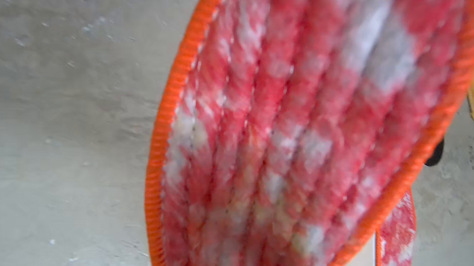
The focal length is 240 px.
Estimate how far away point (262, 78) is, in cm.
6.4
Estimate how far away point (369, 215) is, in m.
0.076
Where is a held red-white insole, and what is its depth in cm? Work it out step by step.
Pixel: (296, 138)
Endpoints: (162, 98), (402, 197)
Span in pixels = sqrt((402 - 162)^2 + (197 - 98)^2) = 260 px
Actual span ≈ 7.4 cm
Depth = focal length * actual span / span in pixels = 240 * 7.4 / 260 = 6.8 cm
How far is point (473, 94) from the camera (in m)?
0.390
